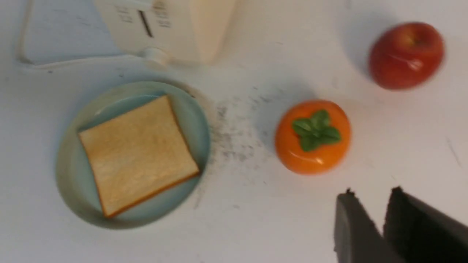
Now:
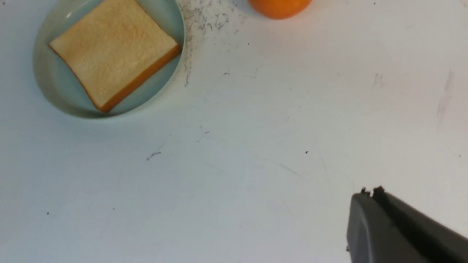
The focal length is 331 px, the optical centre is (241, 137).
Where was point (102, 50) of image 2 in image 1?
[126, 155]
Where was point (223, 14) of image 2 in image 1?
[250, 147]
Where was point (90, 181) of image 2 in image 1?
out of view
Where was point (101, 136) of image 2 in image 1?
[99, 236]
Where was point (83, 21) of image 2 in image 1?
[117, 120]
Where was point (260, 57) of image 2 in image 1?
[272, 202]
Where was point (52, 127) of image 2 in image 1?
[56, 210]
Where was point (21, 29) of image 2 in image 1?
[57, 101]
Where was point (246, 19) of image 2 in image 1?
[269, 158]
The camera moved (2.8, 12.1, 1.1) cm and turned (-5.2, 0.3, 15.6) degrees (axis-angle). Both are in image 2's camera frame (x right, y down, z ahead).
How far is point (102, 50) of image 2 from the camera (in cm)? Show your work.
Match in image 1: (126, 155)
Lens distortion: small
Corrected for the turn = (126, 155) rotated by (5.2, -0.3, -15.6) degrees = (130, 156)
Parallax in y = 156 - 50 = 106 px
Pixels from centre = 156 - 137 = 19 px
Depth = (focal length × move down - pixels from centre × move ahead) / parallax = (331 × 12.1 - 19 × 1.1) / 106 = (4005.1 - 20.9) / 106 = 3984.2 / 106 = 37.6 cm
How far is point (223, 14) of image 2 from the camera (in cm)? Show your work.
Match in image 1: (250, 147)
Lens distortion: small
Corrected for the turn = (250, 147) rotated by (5.2, -0.3, -15.6) degrees = (247, 115)
Parallax in y = 115 - 14 = 101 px
Pixels from centre = 115 - 137 = -22 px
Depth = (focal length × move down - pixels from centre × move ahead) / parallax = (331 × 12.1 - (-22) × 1.1) / 101 = (4005.1 - (-24.2)) / 101 = 4029.3 / 101 = 39.9 cm
